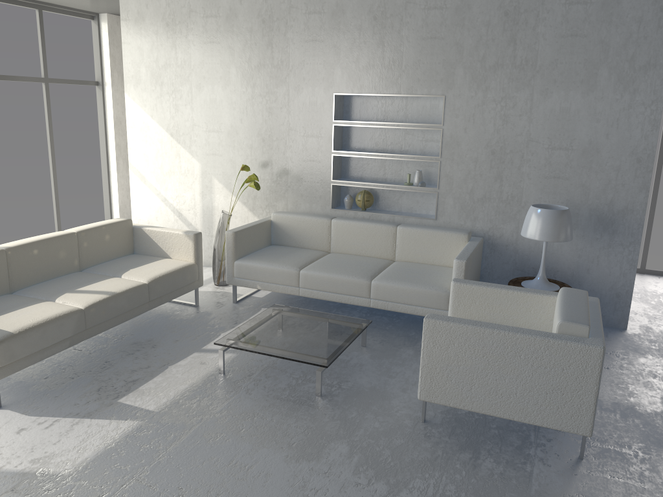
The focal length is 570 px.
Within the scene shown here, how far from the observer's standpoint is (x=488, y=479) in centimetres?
251

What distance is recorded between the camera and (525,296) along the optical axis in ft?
10.5

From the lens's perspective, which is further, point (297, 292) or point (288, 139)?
point (288, 139)

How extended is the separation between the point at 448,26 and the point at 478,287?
2.17 m

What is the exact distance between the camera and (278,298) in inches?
188

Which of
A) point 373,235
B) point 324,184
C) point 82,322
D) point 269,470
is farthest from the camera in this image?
point 324,184

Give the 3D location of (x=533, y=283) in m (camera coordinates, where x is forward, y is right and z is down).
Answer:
(4.12, 1.45, 0.25)

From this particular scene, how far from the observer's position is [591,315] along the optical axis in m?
2.85

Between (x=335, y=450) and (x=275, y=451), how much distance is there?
0.28 m

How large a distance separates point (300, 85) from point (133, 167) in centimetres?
202

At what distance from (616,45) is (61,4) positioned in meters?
5.24

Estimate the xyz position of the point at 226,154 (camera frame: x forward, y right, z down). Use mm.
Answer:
(5319, -975, -867)

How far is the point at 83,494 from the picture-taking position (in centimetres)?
234

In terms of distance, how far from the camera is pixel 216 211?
18.0ft

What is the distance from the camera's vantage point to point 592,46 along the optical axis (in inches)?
158

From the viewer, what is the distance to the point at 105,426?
2834mm

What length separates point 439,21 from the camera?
4354 millimetres

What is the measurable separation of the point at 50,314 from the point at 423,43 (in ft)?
10.7

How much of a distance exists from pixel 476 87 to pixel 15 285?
350 cm

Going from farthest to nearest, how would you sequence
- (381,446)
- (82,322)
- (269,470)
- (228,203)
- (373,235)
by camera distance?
(228,203) > (373,235) > (82,322) > (381,446) > (269,470)

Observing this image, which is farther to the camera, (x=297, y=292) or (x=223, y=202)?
(x=223, y=202)

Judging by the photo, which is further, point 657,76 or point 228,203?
point 228,203

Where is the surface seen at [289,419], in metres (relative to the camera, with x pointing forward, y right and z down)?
(2.95, -0.21, 0.88)
